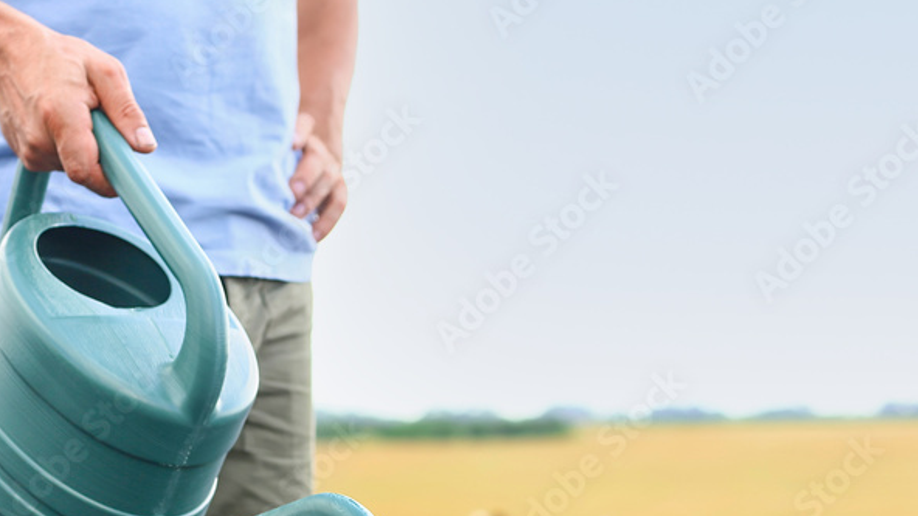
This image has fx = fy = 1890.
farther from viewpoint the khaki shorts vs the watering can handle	the khaki shorts
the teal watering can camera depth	1.37 m
